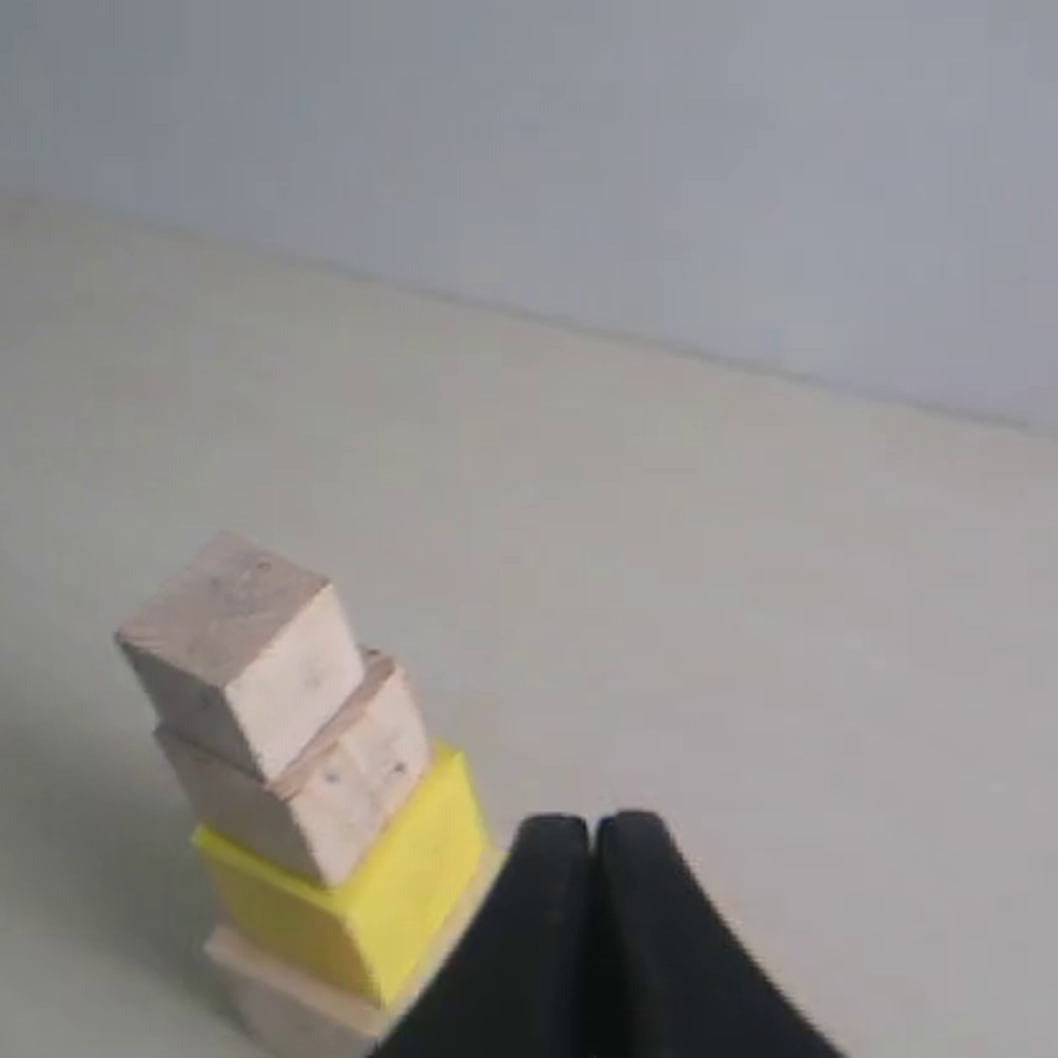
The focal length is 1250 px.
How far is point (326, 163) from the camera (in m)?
0.77
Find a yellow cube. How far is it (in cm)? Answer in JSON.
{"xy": [359, 937], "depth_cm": 36.5}
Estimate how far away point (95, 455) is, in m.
0.74
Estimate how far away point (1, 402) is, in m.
0.79
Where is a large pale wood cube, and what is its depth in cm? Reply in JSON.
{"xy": [244, 658], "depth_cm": 30.5}
